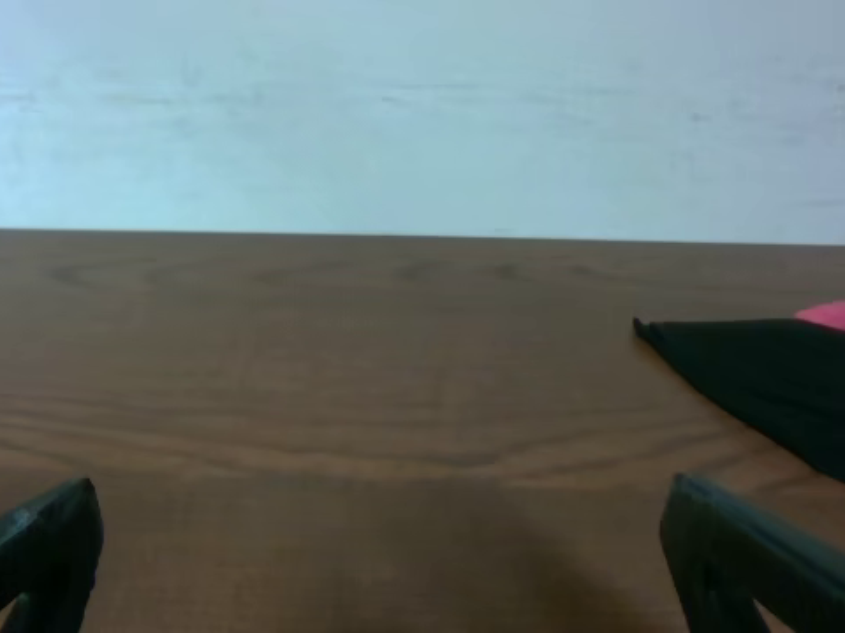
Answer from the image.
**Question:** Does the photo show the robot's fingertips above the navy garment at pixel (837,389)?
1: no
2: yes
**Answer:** 1: no

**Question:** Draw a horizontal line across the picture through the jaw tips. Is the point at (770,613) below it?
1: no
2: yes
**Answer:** 2: yes

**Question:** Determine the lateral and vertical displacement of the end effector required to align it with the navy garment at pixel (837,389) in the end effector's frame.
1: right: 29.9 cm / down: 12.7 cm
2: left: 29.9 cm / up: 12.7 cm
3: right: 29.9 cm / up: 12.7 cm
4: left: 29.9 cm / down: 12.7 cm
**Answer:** 1: right: 29.9 cm / down: 12.7 cm

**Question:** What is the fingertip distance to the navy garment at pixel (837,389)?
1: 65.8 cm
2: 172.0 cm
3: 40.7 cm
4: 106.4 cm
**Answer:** 3: 40.7 cm

